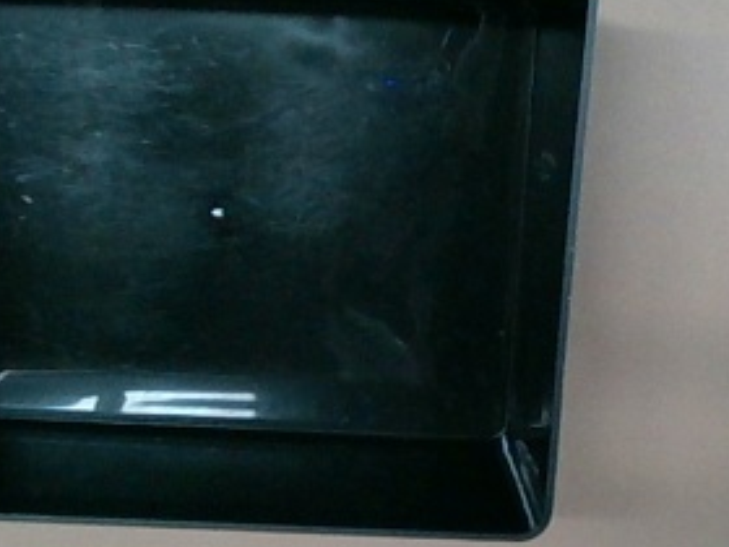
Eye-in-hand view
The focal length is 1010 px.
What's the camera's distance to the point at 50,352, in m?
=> roughly 0.531 metres
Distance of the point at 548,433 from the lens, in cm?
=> roughly 43.8 centimetres
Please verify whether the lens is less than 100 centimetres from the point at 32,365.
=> yes
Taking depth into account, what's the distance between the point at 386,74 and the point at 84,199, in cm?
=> roughly 16.2 centimetres
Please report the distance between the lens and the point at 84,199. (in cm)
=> roughly 51.4 centimetres
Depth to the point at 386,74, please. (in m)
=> roughly 0.494 metres
